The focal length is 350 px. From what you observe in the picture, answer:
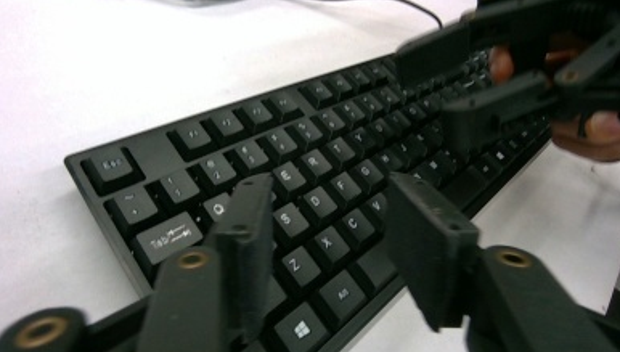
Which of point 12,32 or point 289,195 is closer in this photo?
point 289,195

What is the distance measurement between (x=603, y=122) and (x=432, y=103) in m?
0.096

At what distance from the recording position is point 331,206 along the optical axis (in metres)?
0.168

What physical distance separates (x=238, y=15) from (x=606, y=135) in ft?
0.831

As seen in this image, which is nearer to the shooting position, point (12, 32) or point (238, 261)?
point (238, 261)

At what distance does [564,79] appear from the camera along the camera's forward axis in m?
0.141

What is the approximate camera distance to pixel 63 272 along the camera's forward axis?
0.436 feet

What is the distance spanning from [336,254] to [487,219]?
129mm

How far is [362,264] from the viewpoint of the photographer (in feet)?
0.517

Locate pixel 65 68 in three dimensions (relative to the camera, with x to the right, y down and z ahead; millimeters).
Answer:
(-137, -60, 190)

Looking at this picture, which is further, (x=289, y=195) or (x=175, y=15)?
(x=175, y=15)

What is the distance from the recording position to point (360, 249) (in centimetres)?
16.5

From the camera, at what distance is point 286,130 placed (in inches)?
7.50

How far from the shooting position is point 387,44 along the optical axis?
0.325 m

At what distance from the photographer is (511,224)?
235mm

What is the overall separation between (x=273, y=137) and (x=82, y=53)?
0.417ft

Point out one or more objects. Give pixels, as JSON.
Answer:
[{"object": "letter keys", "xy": [217, 208]}]

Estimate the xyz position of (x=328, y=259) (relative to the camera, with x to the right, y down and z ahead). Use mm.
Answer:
(8, 37, 153)
